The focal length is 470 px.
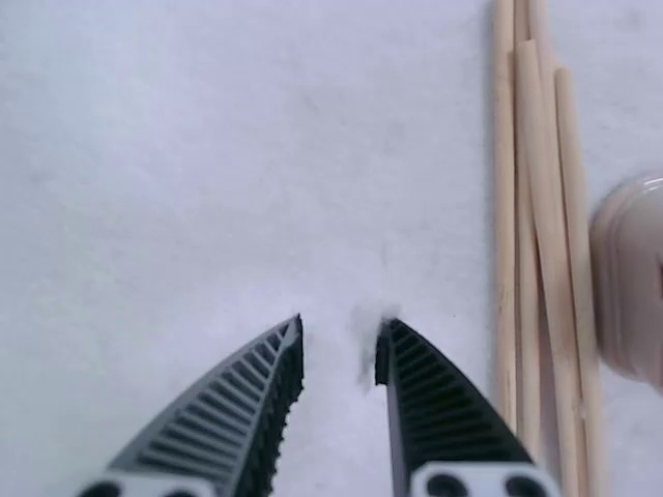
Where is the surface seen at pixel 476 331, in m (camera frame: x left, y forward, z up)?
(-0.051, 0.165, -0.029)

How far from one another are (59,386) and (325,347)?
0.100 meters

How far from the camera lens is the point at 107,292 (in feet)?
0.541

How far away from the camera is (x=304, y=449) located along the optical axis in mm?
177

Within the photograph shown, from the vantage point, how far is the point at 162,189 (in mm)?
156

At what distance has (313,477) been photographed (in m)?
0.180

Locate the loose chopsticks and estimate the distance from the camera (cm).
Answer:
[534, 260], 15.6 cm

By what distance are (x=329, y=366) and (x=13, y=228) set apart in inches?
4.70

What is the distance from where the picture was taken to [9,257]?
0.163 meters

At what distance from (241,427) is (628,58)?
151 millimetres

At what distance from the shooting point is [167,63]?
0.147 meters

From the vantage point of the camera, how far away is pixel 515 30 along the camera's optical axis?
0.462 ft

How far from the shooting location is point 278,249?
160 mm

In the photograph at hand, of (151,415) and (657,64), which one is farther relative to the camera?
(151,415)

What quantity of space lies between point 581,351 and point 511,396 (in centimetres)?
2.8

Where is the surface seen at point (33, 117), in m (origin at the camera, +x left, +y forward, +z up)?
(0.097, 0.152, 0.043)
